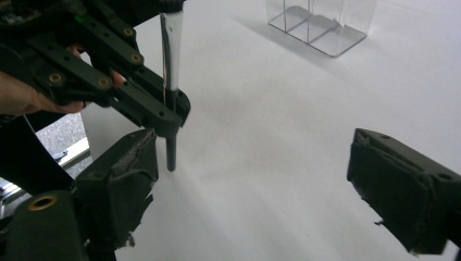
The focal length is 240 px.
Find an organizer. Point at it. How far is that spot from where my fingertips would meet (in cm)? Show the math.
Where the fingertips would meet: pixel (248, 144), depth ≈ 11.2 cm
Organizer: pixel (328, 24), depth ≈ 25.2 cm
Forward = object depth − fingertip depth = 25.2 − 11.2 = 14.0 cm
Right of the fingertips ≈ 9.7 cm
Down from the fingertips ≈ -12.0 cm
Distance = √(forward² + right² + down²) = √(14.0² + 9.7² + (-12.0)²) = 20.8 cm
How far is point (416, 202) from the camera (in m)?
0.064
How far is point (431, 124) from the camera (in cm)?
20.5
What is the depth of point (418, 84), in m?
0.232
